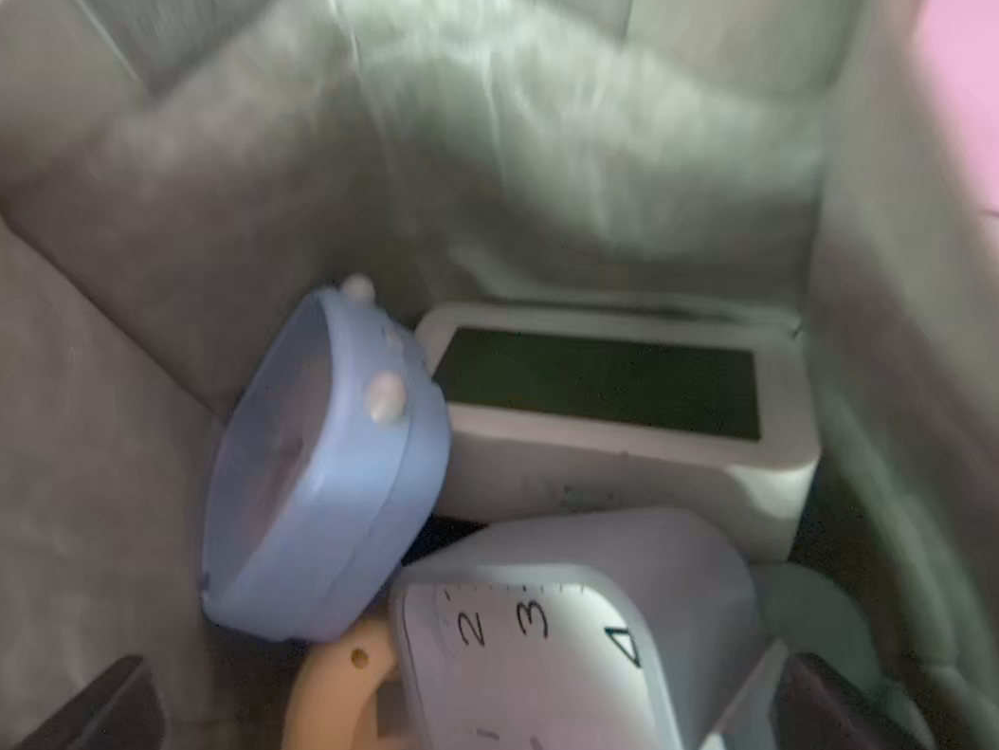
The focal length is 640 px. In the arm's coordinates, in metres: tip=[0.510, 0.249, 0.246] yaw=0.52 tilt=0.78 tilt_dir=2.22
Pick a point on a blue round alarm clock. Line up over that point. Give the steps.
Blue round alarm clock: pixel (326, 487)
Where the gripper would land: (531, 600)
Error right in the image: about -0.049 m
Error up in the image: about 0.035 m
Image right, in the arm's axes = (cos(yaw), sin(yaw)) = (cos(0.52), sin(0.52)) = (0.868, 0.497)
Image up, in the arm's axes = (-sin(yaw), cos(yaw)) = (-0.497, 0.868)
Move = error right * image right + error up * image up = -0.049 * (0.868, 0.497) + 0.035 * (-0.497, 0.868) = (-0.060, 0.006) m
Goal = tip + move = (0.510, 0.249) + (-0.060, 0.006) = (0.450, 0.255) m
Length of the move = sqrt((-0.060)^2 + 0.006^2) = 0.060 m
Lined up to begin with (within 0.02 m)? 0.060 >= 0.02, so no
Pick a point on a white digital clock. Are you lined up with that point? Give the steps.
White digital clock: pixel (601, 410)
Where the gripper would land: (531, 600)
Error right in the image: about 0.028 m
Error up in the image: about 0.060 m
Image right, in the arm's axes = (cos(yaw), sin(yaw)) = (cos(0.52), sin(0.52)) = (0.868, 0.497)
Image up, in the arm's axes = (-sin(yaw), cos(yaw)) = (-0.497, 0.868)
Move = error right * image right + error up * image up = 0.028 * (0.868, 0.497) + 0.060 * (-0.497, 0.868) = (-0.006, 0.066) m
Goal = tip + move = (0.510, 0.249) + (-0.006, 0.066) = (0.504, 0.315) m
Length of the move = sqrt((-0.006)^2 + 0.066^2) = 0.066 m
Lined up (within 0.02 m)? 0.066 >= 0.02, so no
